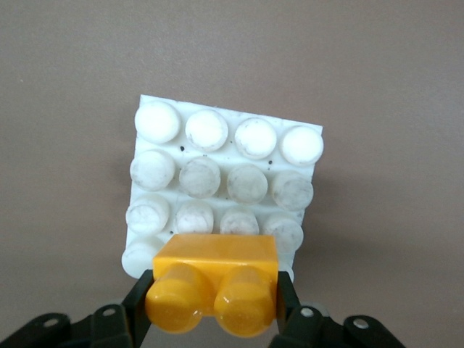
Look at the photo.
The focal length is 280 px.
Question: The yellow block located at <221, 275> less wide than 12 centimetres? True or false?
Answer: true

Question: Can you tell how far the yellow block located at <221, 275> is from the camera?
Answer: around 13.5 centimetres

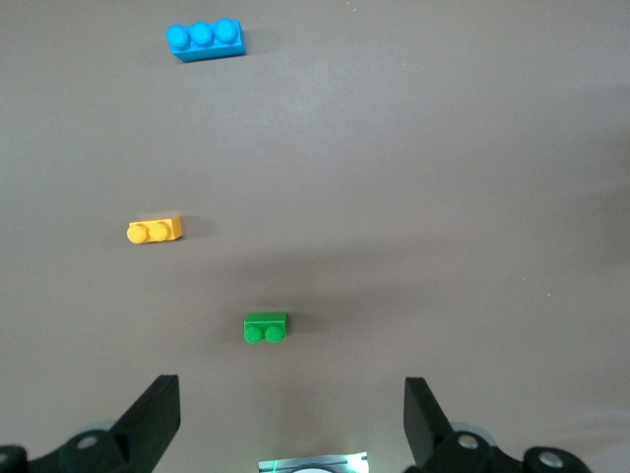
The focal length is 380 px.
Question: The green two-stud brick located at <268, 325> less wide than 1.9 centimetres? True or false?
Answer: false

Question: Can you tell how far the blue brick located at <198, 41> is from the camera?
Answer: around 49.5 centimetres

